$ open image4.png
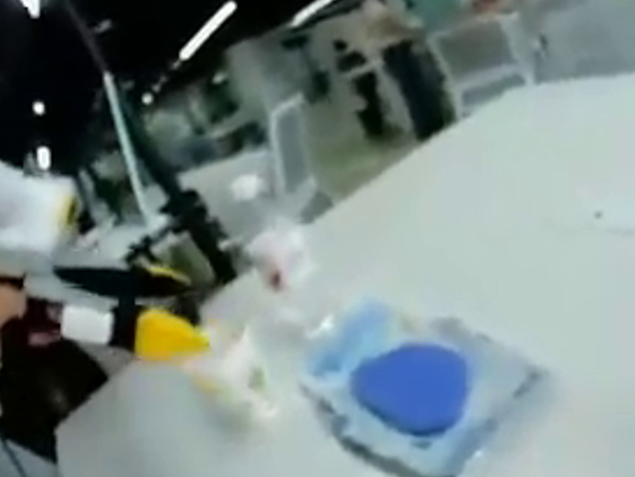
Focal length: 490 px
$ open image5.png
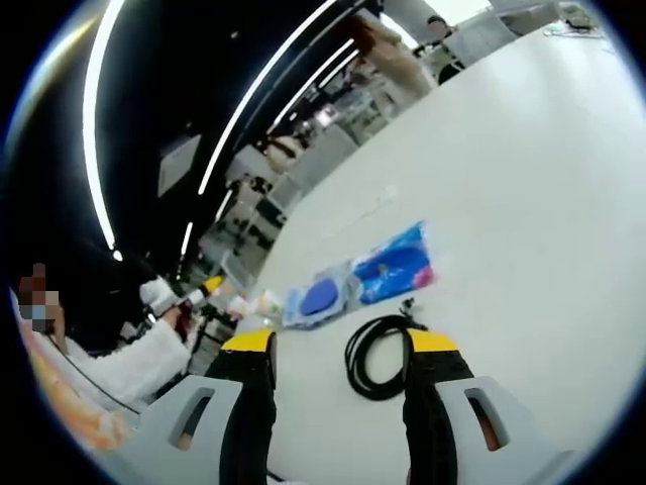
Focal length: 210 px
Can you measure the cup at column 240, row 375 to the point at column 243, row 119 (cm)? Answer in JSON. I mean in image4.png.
{"estimate_cm": 483.6}
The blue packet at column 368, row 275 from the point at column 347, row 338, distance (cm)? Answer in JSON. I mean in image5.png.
{"estimate_cm": 10.4}
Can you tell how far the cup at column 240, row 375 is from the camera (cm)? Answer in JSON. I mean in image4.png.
{"estimate_cm": 38.9}
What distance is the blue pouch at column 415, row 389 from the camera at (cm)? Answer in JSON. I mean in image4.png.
{"estimate_cm": 34.1}
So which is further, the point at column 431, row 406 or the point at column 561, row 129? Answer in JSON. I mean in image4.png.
{"estimate": "point at column 561, row 129"}
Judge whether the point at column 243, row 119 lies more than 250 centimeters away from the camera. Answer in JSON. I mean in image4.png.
{"estimate": true}
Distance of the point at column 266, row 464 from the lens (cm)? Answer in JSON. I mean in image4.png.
{"estimate_cm": 35.8}
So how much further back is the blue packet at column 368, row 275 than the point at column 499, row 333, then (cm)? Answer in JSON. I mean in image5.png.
{"estimate_cm": 18.5}
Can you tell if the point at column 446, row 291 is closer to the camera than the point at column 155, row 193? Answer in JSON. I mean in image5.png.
{"estimate": true}
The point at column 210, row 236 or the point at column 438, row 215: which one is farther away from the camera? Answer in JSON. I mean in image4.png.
{"estimate": "point at column 210, row 236"}
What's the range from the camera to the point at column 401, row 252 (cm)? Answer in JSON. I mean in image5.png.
{"estimate_cm": 28.9}
